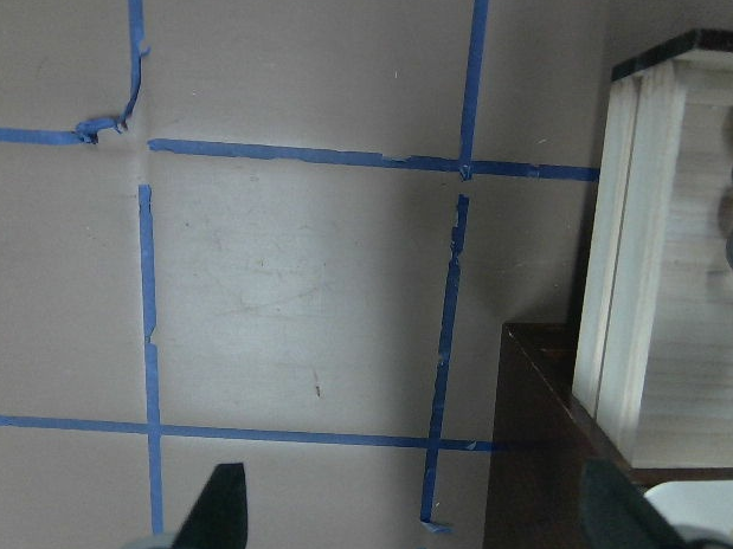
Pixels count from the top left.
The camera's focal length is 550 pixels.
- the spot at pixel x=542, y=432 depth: 13.6 in
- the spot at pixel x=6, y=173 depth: 16.1 in
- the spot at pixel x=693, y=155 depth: 12.0 in
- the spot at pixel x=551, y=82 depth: 15.6 in
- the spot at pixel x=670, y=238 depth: 12.3 in
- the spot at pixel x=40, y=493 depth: 19.0 in
